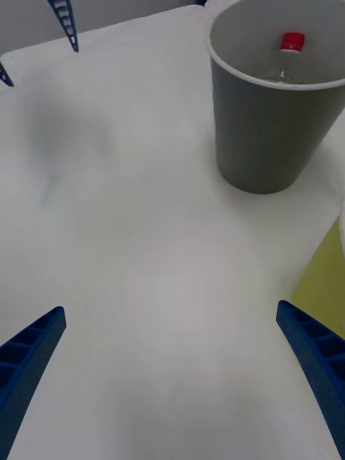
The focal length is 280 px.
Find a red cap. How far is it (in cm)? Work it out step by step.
Pixel: (289, 40)
Edge pixels: (282, 40), (303, 42)
Span in the image = sqrt((303 - 282)^2 + (42 - 40)^2) = 21 px
Physical span: about 2.9 cm
Distance from the camera = focal length * physical span / span in the image = 280 * 2.9 / 21 = 38.7 cm
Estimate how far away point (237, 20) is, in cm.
38.6
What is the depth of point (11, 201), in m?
0.53
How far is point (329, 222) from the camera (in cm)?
46.4
